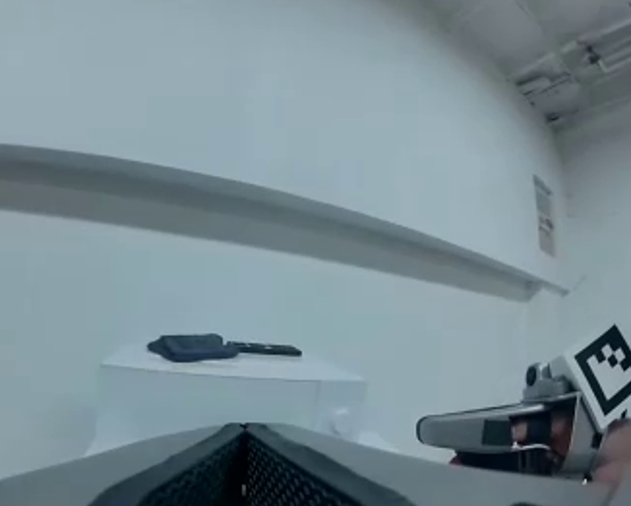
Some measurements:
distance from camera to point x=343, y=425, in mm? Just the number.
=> 464
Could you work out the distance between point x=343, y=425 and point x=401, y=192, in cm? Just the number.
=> 95.6
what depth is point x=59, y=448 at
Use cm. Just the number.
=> 55.8
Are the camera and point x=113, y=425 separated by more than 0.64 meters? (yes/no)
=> No.
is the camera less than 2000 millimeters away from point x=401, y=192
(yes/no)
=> Yes.
